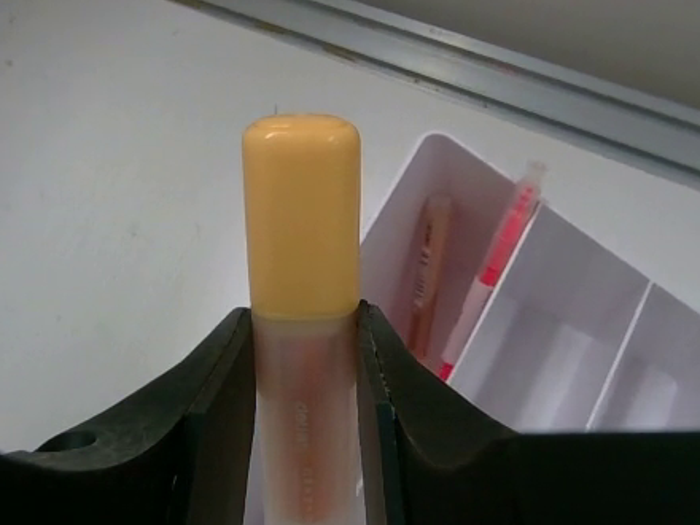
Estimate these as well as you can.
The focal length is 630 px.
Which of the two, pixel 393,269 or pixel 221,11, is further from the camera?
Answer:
It would be pixel 221,11.
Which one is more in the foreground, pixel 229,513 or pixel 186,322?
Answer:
Should be pixel 229,513.
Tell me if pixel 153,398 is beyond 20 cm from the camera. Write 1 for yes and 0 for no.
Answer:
0
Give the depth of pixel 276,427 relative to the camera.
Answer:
Somewhere near 14.8 cm.
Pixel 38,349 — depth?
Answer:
Depth: 36.2 cm.
